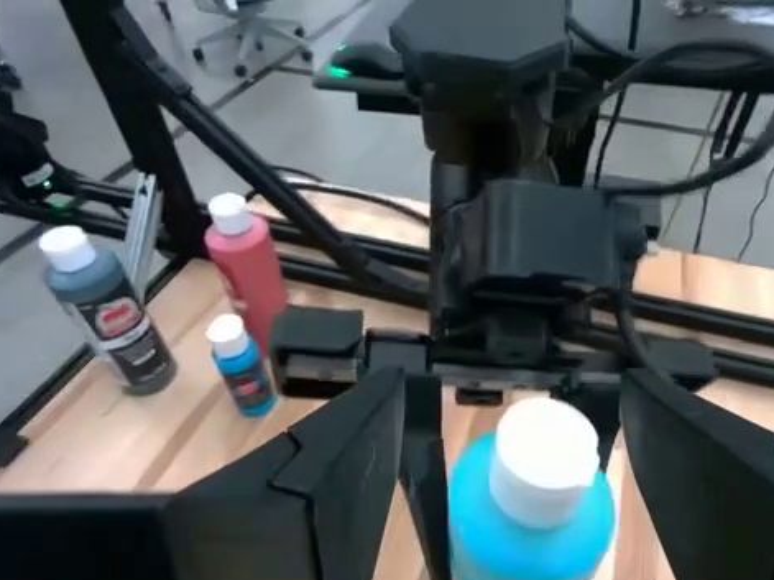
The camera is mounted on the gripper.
[request] Along the horizontal axis, does the gripper sit right of the white cap near column 546, row 457?
[reply] no
[request] If the paint bottle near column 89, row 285 were picked up and set down at the white cap near column 546, row 457, which way would it have moved across the image: left or right?
[reply] right
[request] The paint bottle is staying where it is; to get the white cap near column 546, row 457 there, must it go farther from the camera or closer to it?
[reply] farther
[request] If someone slid the white cap near column 546, row 457 over to the paint bottle, would it travel up or down in the frame?
[reply] up
